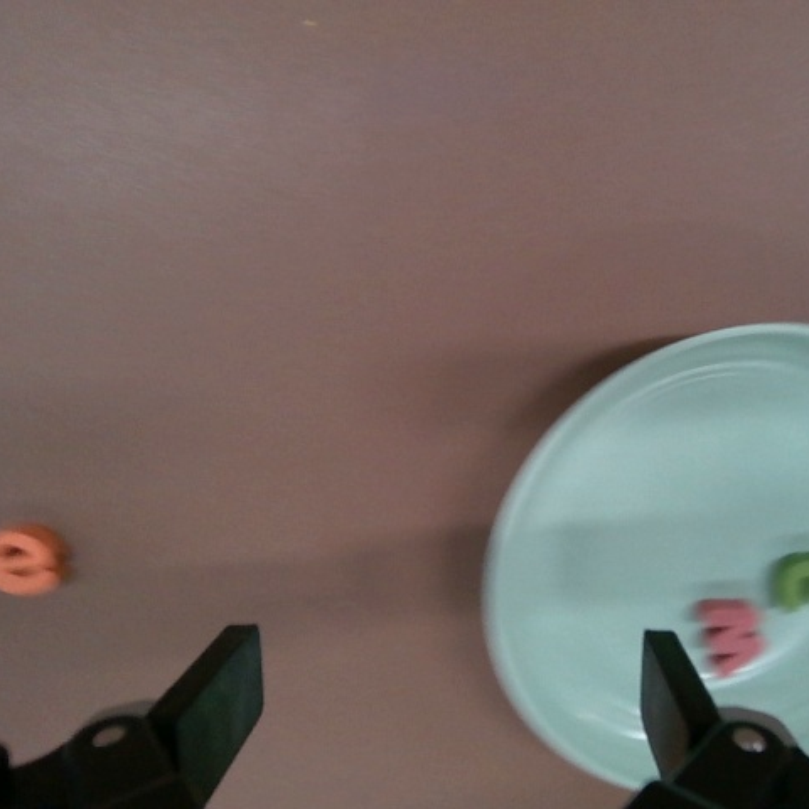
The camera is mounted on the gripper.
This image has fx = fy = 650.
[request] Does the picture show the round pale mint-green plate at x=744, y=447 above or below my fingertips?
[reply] above
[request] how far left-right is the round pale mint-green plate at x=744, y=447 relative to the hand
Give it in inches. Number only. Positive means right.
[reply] +4.2
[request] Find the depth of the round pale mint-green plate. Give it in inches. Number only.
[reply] 10.1
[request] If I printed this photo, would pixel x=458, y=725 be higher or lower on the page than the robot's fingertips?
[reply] lower
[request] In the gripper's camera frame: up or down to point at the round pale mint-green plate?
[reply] up
